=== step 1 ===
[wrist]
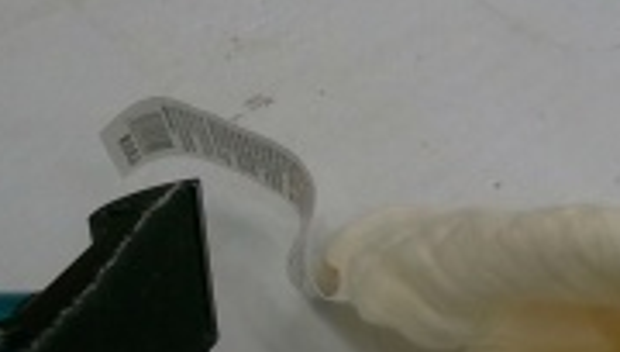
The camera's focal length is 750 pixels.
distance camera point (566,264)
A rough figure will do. 13 cm
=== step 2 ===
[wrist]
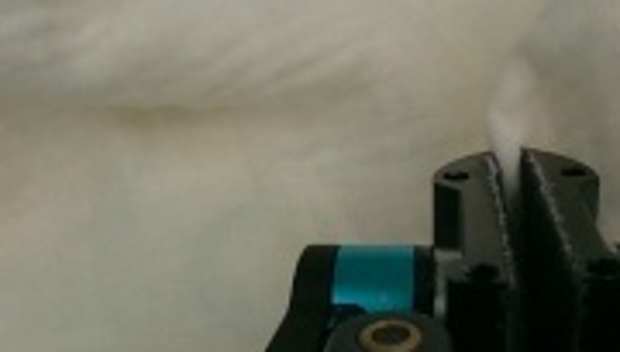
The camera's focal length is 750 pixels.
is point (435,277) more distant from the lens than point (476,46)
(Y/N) N
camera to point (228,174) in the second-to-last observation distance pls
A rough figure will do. 23 cm
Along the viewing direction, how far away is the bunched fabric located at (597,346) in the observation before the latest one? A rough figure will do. 14 cm
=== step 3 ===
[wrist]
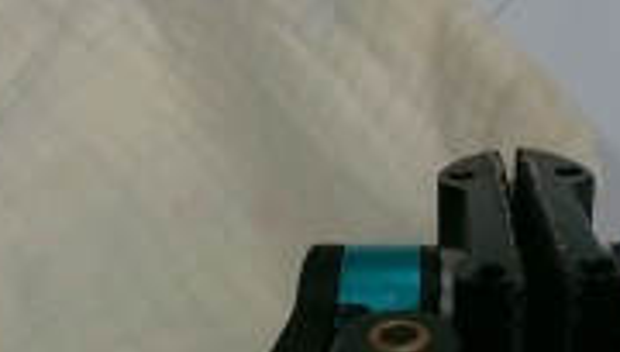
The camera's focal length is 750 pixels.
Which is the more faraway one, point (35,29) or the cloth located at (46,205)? point (35,29)
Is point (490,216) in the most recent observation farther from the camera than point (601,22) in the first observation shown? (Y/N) N
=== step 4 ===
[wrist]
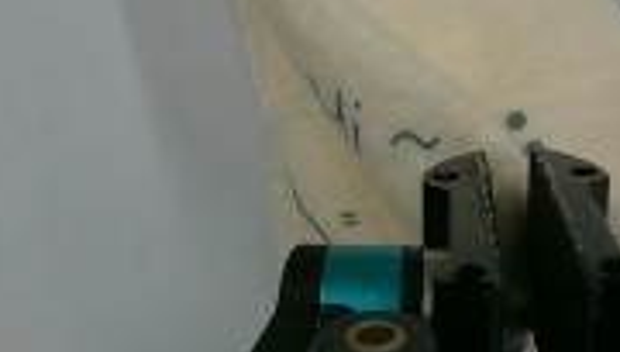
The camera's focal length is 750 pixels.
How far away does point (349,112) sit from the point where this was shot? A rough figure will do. 13 cm
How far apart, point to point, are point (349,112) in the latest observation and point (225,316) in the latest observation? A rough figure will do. 4 cm
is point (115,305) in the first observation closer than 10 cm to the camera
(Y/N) Y
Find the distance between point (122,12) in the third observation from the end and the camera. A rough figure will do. 15 cm
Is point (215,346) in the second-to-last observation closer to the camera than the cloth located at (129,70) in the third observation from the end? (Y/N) N
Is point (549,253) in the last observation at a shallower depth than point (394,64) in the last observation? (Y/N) Y
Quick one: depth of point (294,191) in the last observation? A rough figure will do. 14 cm
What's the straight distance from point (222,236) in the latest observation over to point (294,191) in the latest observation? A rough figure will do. 2 cm
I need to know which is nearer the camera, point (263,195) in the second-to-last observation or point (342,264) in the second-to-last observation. point (342,264) in the second-to-last observation
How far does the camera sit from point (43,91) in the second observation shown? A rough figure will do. 14 cm
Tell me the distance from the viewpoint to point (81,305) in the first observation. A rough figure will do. 7 cm
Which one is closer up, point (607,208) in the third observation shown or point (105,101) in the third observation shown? point (607,208) in the third observation shown
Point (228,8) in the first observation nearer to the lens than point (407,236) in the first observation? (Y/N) N
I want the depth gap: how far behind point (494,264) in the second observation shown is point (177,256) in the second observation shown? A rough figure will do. 4 cm
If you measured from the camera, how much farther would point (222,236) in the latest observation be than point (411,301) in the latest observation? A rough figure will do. 7 cm
